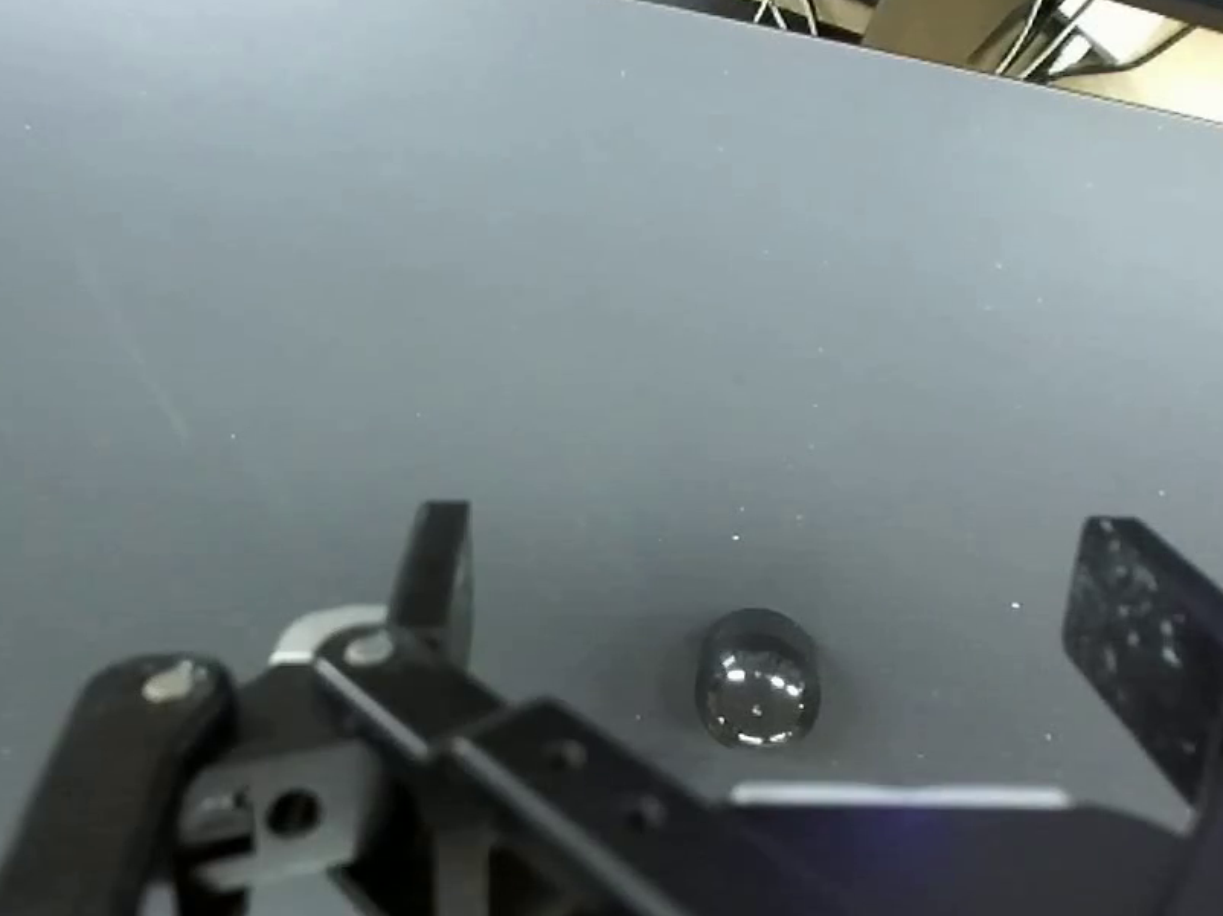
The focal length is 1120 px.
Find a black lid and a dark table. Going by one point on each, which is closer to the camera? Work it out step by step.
Black lid: pixel (757, 683), depth ≈ 45.6 cm
Dark table: pixel (44, 252), depth ≈ 52.9 cm
Depths: 45.6 < 52.9
Answer: black lid
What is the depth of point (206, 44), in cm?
50.5
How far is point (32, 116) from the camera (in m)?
0.521
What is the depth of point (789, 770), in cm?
50.2
